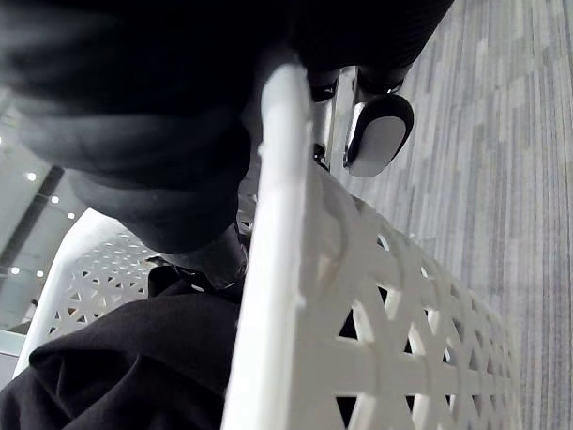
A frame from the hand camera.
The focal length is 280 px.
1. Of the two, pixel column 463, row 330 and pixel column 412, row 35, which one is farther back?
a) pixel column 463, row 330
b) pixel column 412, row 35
a) pixel column 463, row 330
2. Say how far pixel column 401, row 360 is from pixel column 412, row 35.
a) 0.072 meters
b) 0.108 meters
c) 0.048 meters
a) 0.072 meters
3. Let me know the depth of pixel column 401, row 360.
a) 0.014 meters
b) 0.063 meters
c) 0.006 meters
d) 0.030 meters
b) 0.063 meters
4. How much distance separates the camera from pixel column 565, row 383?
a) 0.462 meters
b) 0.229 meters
a) 0.462 meters
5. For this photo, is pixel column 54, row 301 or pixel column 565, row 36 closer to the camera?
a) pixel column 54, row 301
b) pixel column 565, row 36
a) pixel column 54, row 301
